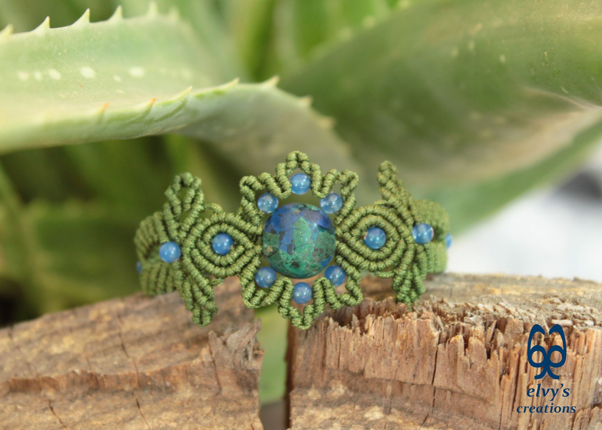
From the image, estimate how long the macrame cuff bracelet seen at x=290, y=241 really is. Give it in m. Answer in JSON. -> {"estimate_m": 0.060}
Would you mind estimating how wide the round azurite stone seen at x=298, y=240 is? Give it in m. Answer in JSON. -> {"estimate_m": 0.014}
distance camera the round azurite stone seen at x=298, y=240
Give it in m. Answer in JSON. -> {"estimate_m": 0.156}
